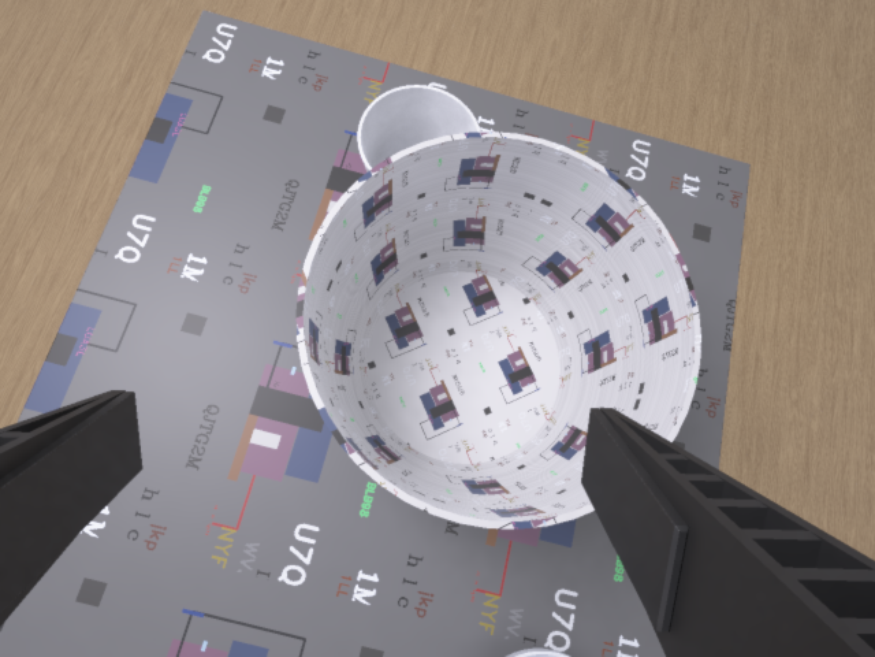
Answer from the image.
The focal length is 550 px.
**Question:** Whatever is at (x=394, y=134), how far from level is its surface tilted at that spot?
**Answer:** 79°

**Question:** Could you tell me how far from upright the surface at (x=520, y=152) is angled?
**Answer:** 1°

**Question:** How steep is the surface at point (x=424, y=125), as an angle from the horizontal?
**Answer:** 79°

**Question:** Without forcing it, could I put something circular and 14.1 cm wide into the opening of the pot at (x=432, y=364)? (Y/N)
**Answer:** Y

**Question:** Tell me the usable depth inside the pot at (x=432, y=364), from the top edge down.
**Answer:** 16.5 cm

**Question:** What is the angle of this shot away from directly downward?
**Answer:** 16°

